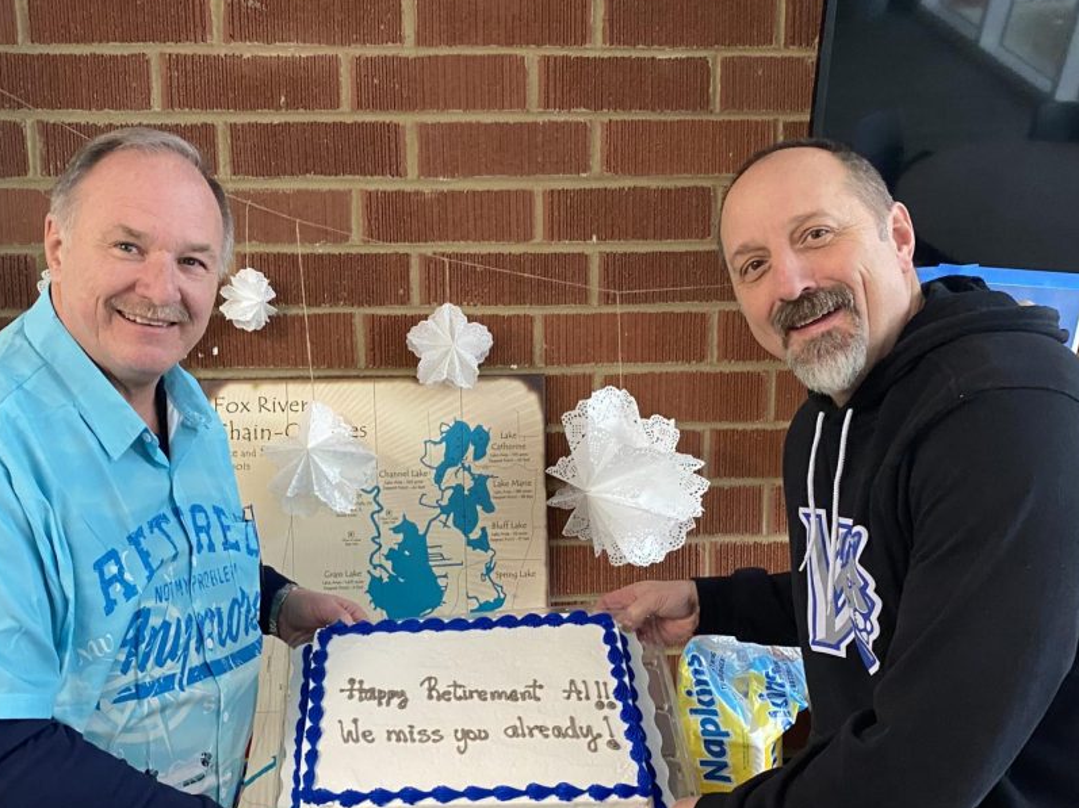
[INFO] depth of the white frosting on cake: 4 feet
[INFO] the white paper snowflake seen at column 626, row 479 range from camera: 5 feet
[INFO] the black hoodie/the red brick seen at column 58, row 81 farther from lens: the red brick
